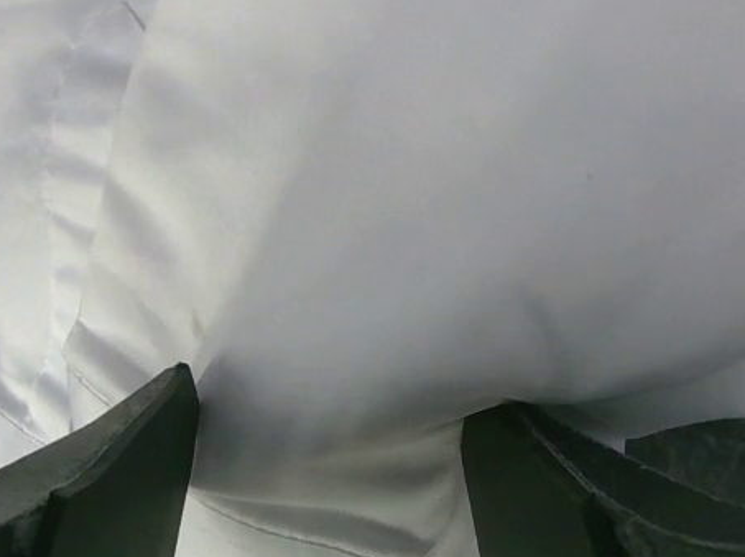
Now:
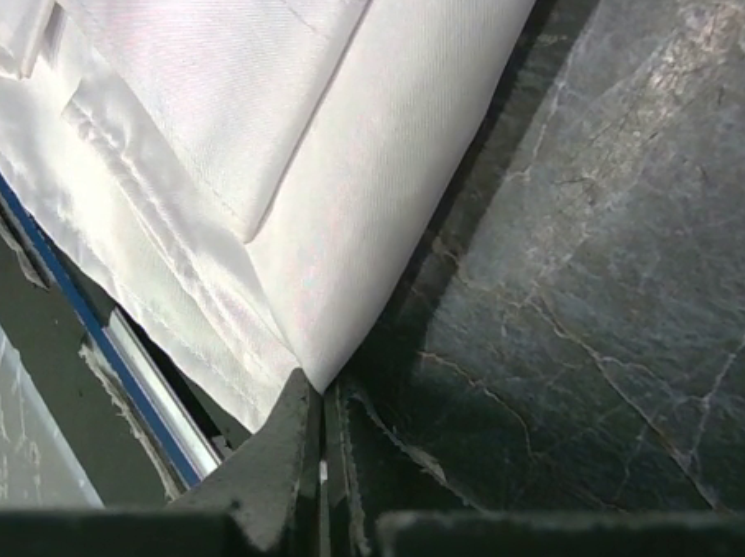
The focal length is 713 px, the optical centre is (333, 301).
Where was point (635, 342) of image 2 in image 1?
out of view
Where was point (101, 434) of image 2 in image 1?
out of view
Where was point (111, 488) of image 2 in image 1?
out of view
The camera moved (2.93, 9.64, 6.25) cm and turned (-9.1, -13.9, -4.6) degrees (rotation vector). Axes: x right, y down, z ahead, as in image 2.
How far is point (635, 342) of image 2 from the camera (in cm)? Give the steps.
Same point in image 1: out of view, so can't triangulate
Depth ≈ 10.3 cm
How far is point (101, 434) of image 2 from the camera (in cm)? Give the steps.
Same point in image 1: out of view, so can't triangulate
Depth ≈ 22.6 cm
